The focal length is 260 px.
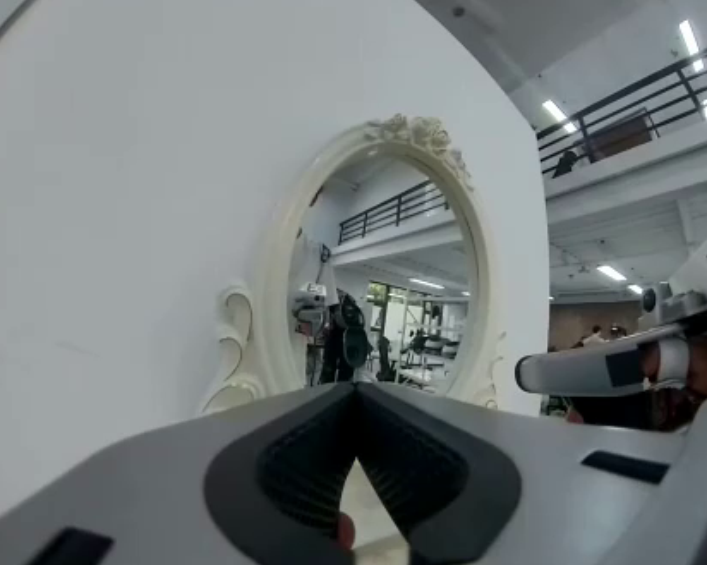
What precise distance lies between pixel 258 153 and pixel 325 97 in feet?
0.633

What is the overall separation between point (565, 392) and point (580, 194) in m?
3.247

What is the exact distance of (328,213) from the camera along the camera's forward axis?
442 mm

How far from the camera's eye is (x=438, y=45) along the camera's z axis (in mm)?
643

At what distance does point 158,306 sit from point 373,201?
1.345 ft

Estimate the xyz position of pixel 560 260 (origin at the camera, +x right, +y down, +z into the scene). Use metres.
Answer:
(3.440, -0.302, 3.606)

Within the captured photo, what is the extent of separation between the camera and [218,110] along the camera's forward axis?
0.363 metres

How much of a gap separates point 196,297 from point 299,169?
0.854 ft

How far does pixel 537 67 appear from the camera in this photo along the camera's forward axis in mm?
2800

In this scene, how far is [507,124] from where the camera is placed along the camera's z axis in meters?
0.778

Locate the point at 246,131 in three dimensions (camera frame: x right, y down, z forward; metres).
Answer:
(-0.185, -0.253, 0.378)

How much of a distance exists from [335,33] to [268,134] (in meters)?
0.360

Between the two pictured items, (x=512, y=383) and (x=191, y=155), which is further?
(x=512, y=383)

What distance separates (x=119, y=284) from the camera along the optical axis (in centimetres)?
30.0

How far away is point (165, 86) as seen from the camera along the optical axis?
323 mm

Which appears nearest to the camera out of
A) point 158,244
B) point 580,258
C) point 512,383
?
point 158,244

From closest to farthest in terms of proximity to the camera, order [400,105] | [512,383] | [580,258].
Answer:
1. [400,105]
2. [512,383]
3. [580,258]

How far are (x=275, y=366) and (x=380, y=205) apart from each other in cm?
35.1

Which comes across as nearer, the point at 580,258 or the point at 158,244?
the point at 158,244

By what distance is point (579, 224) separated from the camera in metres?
2.439

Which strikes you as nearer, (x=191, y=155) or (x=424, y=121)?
(x=191, y=155)

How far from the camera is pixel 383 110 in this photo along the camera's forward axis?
48.9 cm

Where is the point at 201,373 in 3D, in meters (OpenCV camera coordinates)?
(-0.217, 0.134, 0.338)
